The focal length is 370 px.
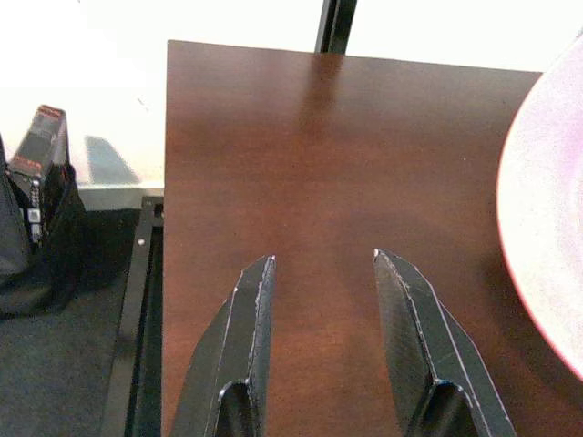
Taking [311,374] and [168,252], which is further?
[168,252]

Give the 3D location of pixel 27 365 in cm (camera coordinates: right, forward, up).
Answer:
(-56.0, 77.7, -30.9)

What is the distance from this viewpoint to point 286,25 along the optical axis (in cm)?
85.5

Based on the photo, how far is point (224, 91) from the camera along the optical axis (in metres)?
0.429

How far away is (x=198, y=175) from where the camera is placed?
1.044ft

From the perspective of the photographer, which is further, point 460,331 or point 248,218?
point 248,218

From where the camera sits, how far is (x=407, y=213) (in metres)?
0.319

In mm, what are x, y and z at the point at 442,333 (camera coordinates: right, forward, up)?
(31, 76, -24)

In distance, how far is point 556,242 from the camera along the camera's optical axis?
21.2cm

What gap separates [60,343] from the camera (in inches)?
32.00

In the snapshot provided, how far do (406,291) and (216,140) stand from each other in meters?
0.303

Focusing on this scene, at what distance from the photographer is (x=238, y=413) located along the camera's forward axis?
0.068 metres

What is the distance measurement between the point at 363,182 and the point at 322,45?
545mm

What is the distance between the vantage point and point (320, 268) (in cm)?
26.1

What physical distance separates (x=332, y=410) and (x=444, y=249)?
0.162 metres

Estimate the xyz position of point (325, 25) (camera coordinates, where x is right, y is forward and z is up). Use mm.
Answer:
(65, 746, 393)

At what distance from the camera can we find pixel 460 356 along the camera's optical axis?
7.2 centimetres

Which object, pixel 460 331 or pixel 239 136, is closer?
pixel 460 331

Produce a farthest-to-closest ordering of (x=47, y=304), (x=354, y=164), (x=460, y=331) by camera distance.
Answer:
(x=47, y=304) → (x=354, y=164) → (x=460, y=331)

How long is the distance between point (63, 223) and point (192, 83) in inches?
22.67

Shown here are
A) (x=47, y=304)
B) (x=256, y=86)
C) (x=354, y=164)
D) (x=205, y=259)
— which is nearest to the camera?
(x=205, y=259)

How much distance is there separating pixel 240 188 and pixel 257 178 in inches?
0.77
